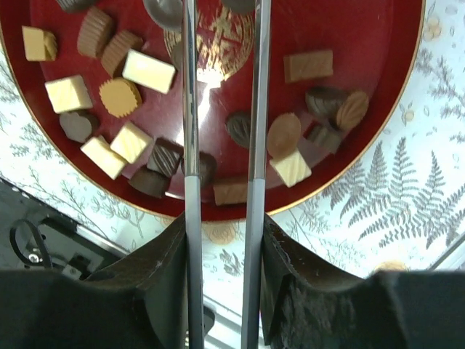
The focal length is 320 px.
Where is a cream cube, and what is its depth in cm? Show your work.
Pixel: (68, 94)
Endpoints: (50, 99), (87, 90)
Apparent span = sqrt((87 - 50)**2 + (99 - 90)**2) = 38 px
Physical span ~ 2.9 cm
Depth = focal length * physical span / apparent span = 320 * 2.9 / 38 = 24.4 cm
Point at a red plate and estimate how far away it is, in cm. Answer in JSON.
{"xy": [368, 29], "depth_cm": 24.0}
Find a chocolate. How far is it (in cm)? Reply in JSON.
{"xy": [98, 25], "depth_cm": 22.4}
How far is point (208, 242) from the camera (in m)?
0.305
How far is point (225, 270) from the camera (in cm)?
31.4
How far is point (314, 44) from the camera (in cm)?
24.5
